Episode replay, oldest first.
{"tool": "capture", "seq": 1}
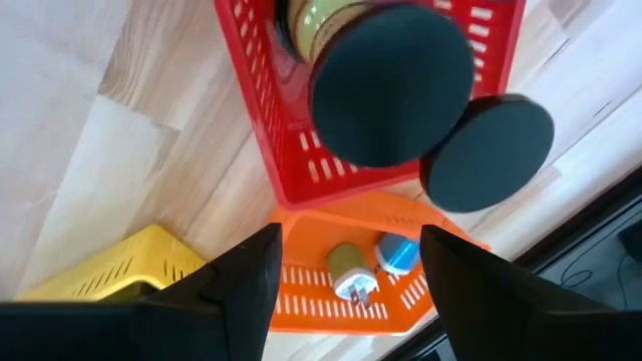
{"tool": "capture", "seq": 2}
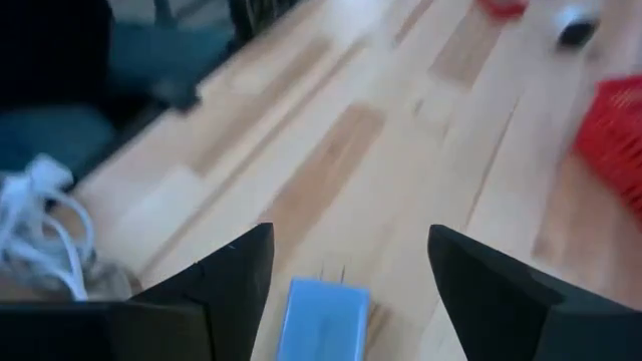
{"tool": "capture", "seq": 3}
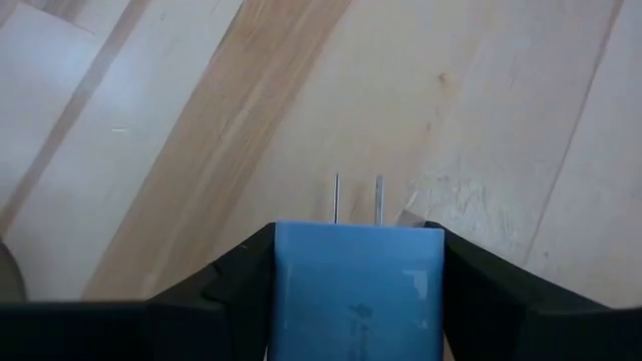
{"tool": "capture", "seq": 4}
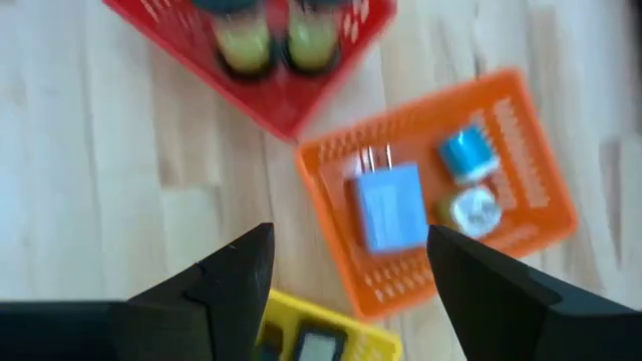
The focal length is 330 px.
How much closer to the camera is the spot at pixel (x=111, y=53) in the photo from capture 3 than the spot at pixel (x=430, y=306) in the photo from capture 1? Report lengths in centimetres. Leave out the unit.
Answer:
13.3
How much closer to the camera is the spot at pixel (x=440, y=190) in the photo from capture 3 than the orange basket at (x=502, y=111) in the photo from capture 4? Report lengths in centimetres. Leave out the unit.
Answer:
11.0
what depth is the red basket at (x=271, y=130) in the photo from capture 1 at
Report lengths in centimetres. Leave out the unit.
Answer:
15.0
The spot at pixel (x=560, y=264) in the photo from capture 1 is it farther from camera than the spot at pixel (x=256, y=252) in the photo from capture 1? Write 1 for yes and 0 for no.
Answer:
1
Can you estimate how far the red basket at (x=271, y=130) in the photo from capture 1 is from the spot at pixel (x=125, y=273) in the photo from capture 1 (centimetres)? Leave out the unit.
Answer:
12.1
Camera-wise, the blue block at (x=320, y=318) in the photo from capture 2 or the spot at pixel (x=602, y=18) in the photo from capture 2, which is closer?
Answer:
blue block at (x=320, y=318) in the photo from capture 2
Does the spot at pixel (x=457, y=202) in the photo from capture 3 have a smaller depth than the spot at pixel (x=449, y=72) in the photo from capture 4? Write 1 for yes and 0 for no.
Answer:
1
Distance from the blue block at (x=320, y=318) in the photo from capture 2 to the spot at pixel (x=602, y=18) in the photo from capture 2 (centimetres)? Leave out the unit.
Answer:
46.9
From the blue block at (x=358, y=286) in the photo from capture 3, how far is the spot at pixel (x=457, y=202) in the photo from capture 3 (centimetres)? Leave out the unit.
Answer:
5.0
